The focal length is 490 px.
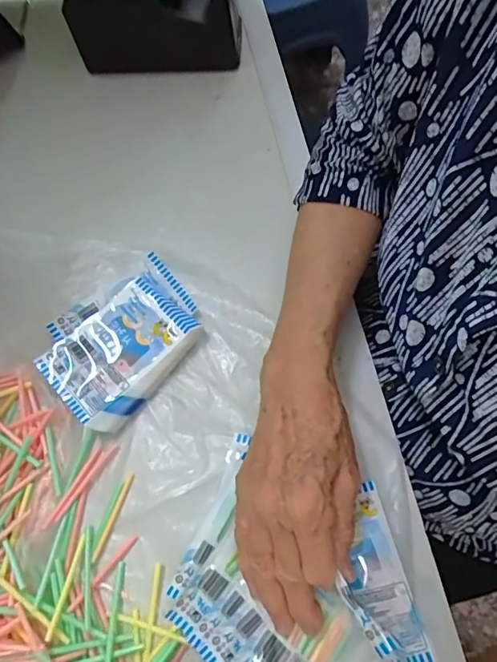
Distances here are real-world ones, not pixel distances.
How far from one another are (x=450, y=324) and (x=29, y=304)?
0.301 meters

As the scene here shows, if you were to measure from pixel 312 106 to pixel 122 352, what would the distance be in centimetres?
115.0

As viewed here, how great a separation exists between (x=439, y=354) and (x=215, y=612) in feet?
0.702

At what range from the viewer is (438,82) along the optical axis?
25.5cm

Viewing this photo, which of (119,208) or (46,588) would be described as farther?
(119,208)

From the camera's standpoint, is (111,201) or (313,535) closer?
(313,535)

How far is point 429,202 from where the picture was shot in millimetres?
289

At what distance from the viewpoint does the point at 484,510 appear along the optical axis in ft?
1.215

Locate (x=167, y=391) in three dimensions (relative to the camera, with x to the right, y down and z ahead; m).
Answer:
(-0.062, 0.046, 0.376)

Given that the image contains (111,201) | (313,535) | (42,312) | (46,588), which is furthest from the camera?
(111,201)

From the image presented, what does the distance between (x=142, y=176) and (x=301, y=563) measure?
0.554m

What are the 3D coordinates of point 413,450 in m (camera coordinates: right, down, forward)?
(0.128, 0.093, 0.381)

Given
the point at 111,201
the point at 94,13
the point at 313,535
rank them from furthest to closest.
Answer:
the point at 111,201 > the point at 94,13 > the point at 313,535

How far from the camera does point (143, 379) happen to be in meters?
0.367

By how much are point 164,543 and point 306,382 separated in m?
0.156

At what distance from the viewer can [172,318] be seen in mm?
381

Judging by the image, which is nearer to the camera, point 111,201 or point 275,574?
point 275,574

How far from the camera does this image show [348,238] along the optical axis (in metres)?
0.340

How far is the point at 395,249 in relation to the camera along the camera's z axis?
1.065 feet

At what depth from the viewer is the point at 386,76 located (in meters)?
0.306

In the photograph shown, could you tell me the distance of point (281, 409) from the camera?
30.0 centimetres

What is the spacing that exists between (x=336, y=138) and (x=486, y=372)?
19.5cm

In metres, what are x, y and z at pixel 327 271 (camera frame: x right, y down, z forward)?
(0.053, -0.040, 0.330)
